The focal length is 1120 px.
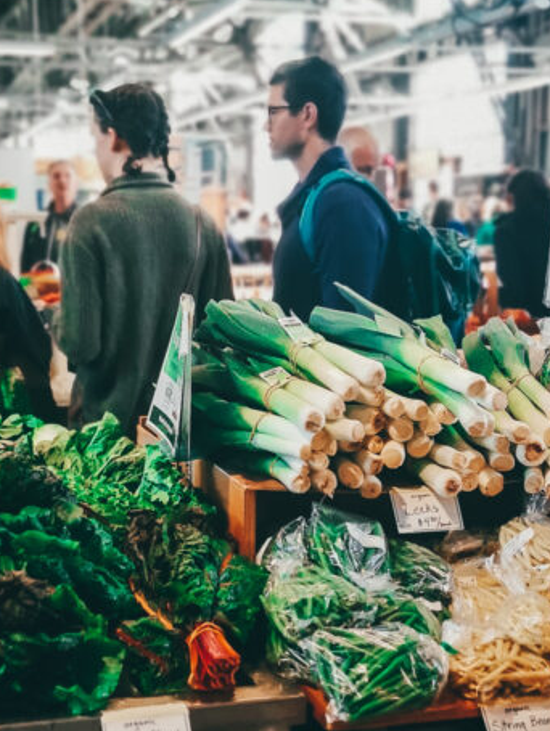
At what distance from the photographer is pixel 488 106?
57.2ft

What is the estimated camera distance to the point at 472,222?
1355 cm

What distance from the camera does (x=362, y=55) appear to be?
1448cm

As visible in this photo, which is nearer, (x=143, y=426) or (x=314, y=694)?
(x=314, y=694)

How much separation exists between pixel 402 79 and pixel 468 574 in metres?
18.2

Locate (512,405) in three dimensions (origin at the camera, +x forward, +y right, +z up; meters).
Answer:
(2.10, 0.44, -0.08)

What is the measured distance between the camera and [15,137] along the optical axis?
24842mm

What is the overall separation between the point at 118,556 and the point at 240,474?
37 cm

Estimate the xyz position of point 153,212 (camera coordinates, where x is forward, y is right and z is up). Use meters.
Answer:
(2.96, -0.32, 0.40)

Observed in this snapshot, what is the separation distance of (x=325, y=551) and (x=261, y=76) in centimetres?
1583

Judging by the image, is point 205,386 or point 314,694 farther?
point 205,386

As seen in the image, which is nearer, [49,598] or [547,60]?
[49,598]

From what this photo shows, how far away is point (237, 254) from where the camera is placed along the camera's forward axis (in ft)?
33.2

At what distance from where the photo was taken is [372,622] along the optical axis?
1840 mm

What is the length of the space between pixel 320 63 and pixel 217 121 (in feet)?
68.1

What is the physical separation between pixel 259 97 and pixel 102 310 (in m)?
13.9

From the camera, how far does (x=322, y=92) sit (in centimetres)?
304

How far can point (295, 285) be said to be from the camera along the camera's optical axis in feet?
9.90

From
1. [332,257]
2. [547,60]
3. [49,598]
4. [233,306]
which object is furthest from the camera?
[547,60]

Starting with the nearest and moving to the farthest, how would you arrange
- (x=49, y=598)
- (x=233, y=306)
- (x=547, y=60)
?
(x=49, y=598) < (x=233, y=306) < (x=547, y=60)

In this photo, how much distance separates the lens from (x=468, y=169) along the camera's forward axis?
705 inches

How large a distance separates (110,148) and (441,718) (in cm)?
182

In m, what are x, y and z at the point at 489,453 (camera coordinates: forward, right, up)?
(2.04, 0.38, -0.16)
